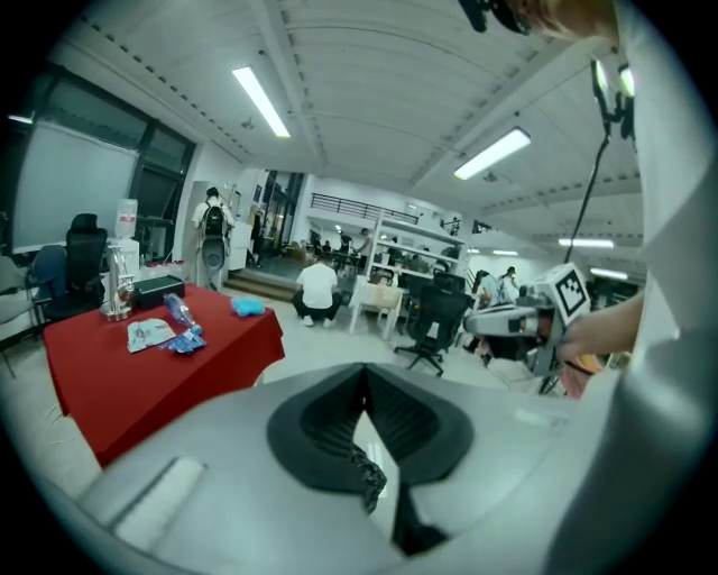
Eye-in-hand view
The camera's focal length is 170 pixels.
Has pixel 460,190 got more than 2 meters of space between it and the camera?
Yes.
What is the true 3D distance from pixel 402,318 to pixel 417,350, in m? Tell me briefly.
Roughly 1.37 meters in a straight line.
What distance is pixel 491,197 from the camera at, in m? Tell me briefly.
Maybe 2.80 meters.
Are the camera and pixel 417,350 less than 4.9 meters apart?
Yes.
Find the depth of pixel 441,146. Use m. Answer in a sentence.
The camera is 1.81 meters from pixel 441,146.
